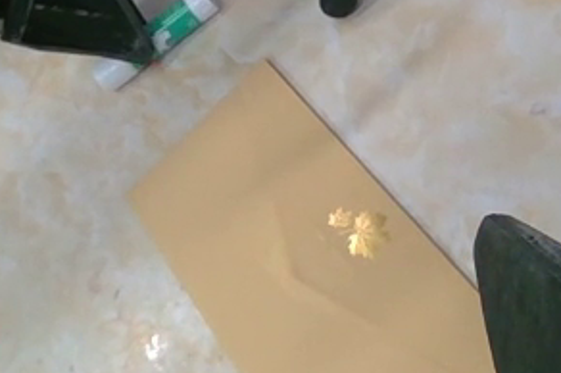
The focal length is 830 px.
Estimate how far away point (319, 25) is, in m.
0.449
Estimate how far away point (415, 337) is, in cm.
36.3
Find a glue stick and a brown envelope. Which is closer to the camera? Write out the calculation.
Glue stick: pixel (195, 8), depth ≈ 47.3 cm
Brown envelope: pixel (346, 329), depth ≈ 37.9 cm
Compare the depths: 37.9 < 47.3
Answer: brown envelope
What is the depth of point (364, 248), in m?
0.389
